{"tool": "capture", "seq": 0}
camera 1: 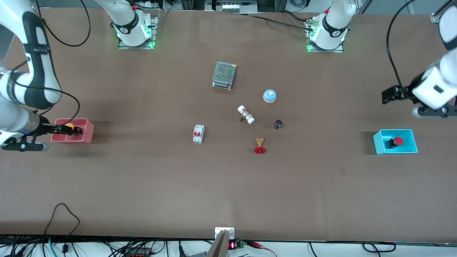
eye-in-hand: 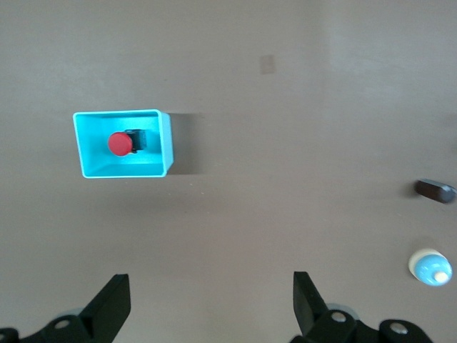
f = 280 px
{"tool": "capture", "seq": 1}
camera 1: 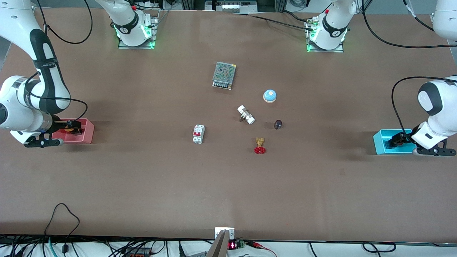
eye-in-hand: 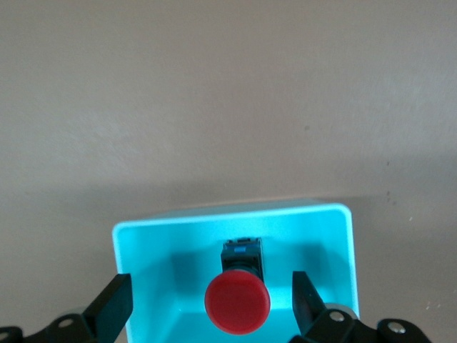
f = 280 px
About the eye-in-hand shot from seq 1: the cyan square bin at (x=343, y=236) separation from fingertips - 0.081 m.
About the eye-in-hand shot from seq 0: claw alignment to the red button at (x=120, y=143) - Left by 0.166 m and up by 0.086 m.
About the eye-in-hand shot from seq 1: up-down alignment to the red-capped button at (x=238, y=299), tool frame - Down by 0.009 m.
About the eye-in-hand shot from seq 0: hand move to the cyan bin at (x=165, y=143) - Left by 0.098 m, up by 0.088 m and forward by 0.302 m.
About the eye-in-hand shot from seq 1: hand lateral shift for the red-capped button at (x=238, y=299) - Right by 0.015 m.
